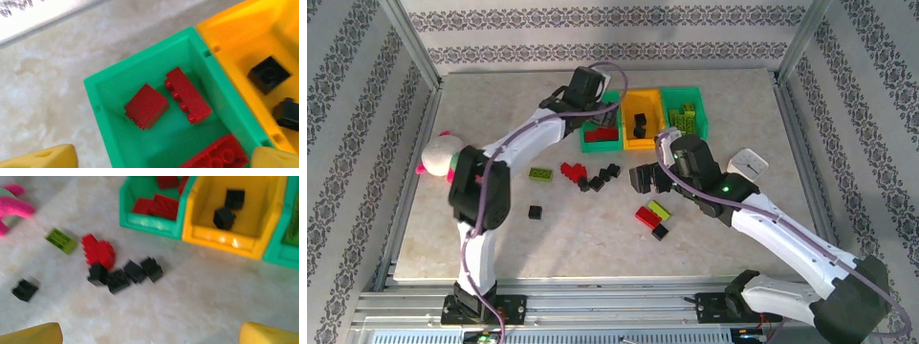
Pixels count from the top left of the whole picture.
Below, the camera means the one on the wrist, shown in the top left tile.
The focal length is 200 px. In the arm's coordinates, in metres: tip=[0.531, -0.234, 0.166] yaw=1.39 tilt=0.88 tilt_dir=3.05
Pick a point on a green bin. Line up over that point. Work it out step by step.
Green bin: at (165, 145)
Going straight down, the gripper lands at: (177, 165)
Offset right in the picture ≈ -0.012 m
Offset up in the picture ≈ 0.021 m
Picture right, in the arm's axes = (cos(yaw), sin(yaw)) = (cos(1.39), sin(1.39)) = (0.180, 0.984)
Picture up, in the arm's axes = (-sin(yaw), cos(yaw)) = (-0.984, 0.180)
Move = offset right × picture right + offset up × picture up = -0.012 × (0.180, 0.984) + 0.021 × (-0.984, 0.180) = (-0.023, -0.008) m
Goal = tip + move = (0.531, -0.234) + (-0.023, -0.008) = (0.508, -0.242) m
Length of the move = √((-0.023)² + (-0.008)²) = 0.024 m
Already lined up (within 0.02 m)? 0.024 ≥ 0.02, so no
